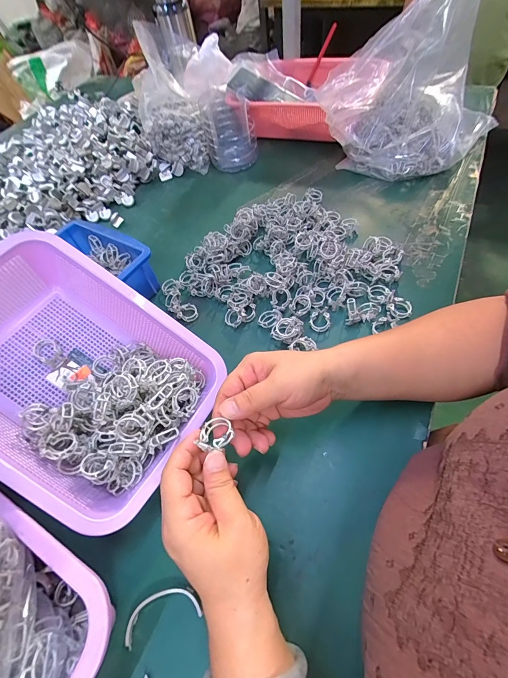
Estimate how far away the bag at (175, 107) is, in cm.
63.2
